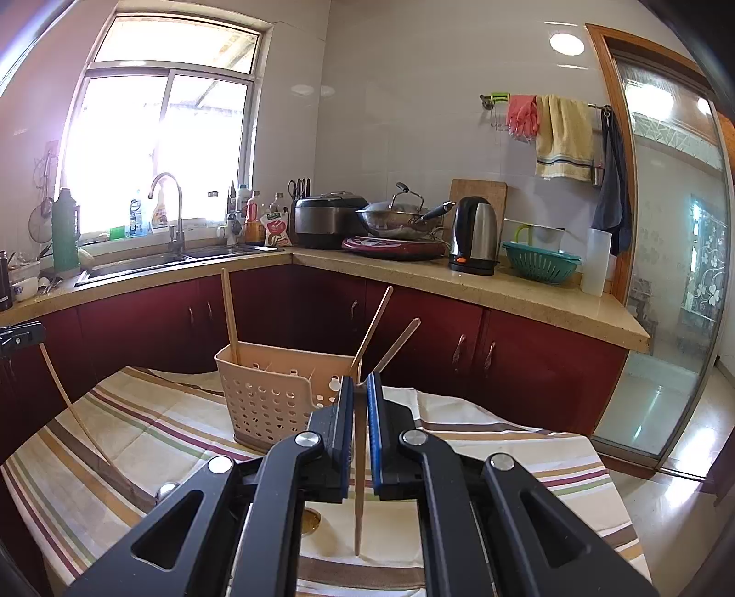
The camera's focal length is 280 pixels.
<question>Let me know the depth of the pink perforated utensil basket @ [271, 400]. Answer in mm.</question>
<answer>319mm</answer>
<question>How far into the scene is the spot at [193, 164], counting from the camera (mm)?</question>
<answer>1150mm</answer>
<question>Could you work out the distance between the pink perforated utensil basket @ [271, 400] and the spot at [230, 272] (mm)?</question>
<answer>645mm</answer>
